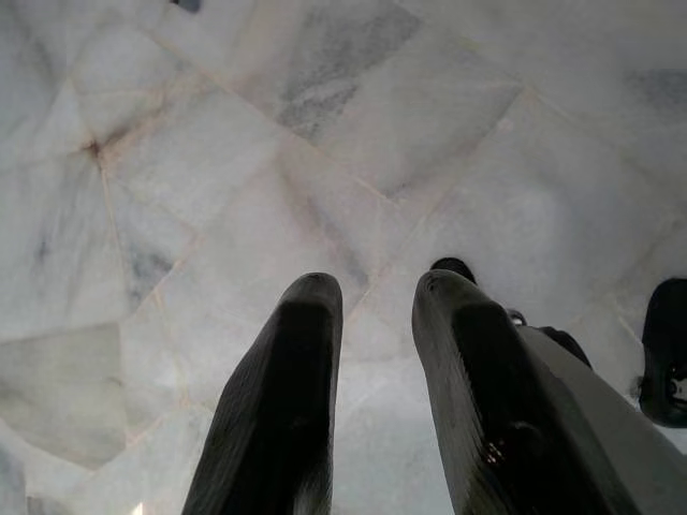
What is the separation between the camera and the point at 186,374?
73.8cm

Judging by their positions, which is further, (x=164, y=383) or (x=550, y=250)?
(x=164, y=383)

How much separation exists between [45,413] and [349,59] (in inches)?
32.78

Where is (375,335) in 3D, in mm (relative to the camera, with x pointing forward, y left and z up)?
(661, -45, -117)

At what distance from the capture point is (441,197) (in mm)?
637

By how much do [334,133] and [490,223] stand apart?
0.269m

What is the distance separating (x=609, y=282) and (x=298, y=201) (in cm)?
45.7

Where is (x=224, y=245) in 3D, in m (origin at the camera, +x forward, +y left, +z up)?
(0.716, 0.196, 0.021)

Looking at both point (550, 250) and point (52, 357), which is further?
point (52, 357)

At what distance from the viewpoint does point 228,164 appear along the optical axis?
0.712 m

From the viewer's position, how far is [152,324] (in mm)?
751

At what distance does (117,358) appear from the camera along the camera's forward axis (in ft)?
2.529

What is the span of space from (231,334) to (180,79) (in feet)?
1.429

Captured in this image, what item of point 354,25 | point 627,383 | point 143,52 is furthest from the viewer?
point 143,52

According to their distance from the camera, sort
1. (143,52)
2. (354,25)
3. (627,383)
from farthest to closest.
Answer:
(143,52)
(354,25)
(627,383)

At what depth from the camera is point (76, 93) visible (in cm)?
80.2

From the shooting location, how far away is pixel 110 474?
0.781 meters

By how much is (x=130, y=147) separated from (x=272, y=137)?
10.49 inches

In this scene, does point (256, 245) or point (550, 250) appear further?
point (256, 245)

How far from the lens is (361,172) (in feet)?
2.177

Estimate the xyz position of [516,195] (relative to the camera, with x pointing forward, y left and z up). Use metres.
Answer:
(0.614, -0.241, 0.087)

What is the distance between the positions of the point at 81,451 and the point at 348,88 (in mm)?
791

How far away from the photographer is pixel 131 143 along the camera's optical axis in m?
0.761
